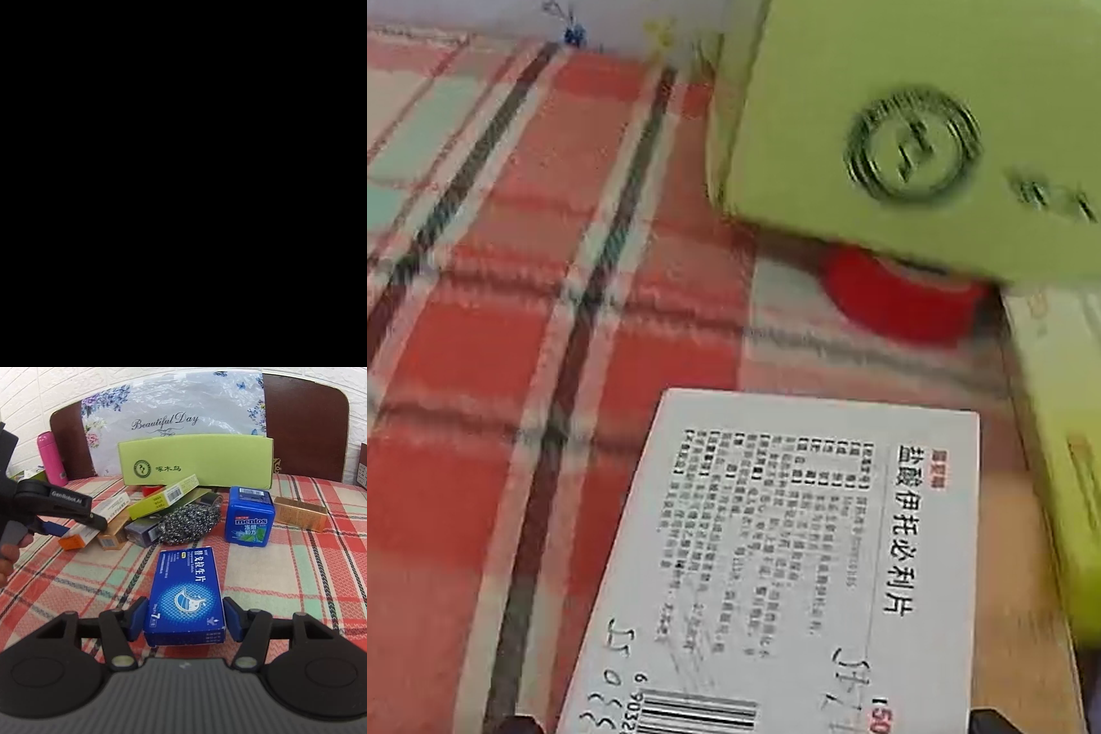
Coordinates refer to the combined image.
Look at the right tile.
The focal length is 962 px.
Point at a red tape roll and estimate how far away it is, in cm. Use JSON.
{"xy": [902, 290], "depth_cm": 26.0}
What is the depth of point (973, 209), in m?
0.250
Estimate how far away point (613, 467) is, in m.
0.213
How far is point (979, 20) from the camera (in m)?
0.212
